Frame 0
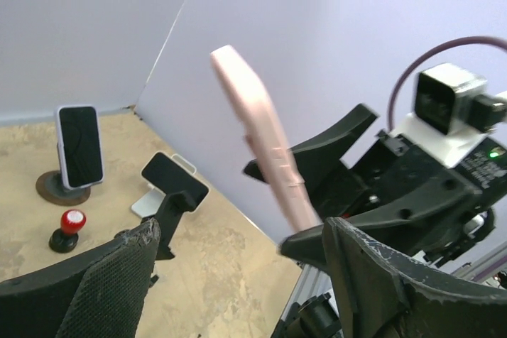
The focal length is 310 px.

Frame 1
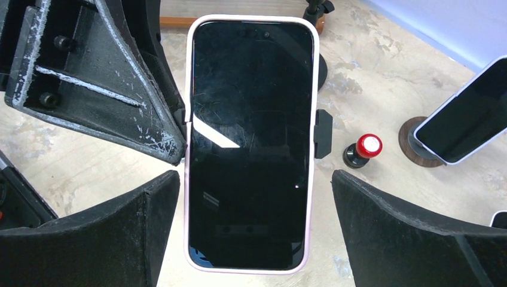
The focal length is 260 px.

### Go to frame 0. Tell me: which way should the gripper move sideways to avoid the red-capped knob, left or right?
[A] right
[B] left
[A] right

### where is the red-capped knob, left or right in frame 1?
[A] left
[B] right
[B] right

